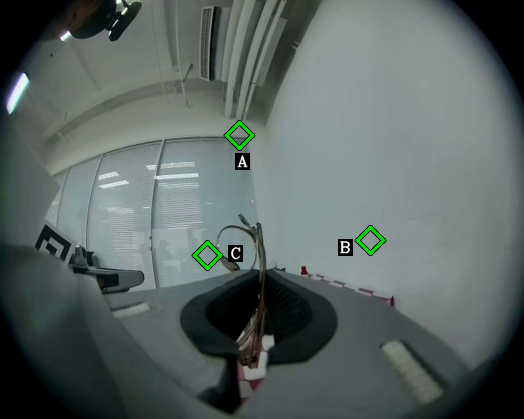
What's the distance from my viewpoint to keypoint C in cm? 108.3 cm
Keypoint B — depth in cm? 44.9 cm
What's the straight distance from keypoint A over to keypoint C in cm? 143.1 cm
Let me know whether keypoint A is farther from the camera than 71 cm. yes
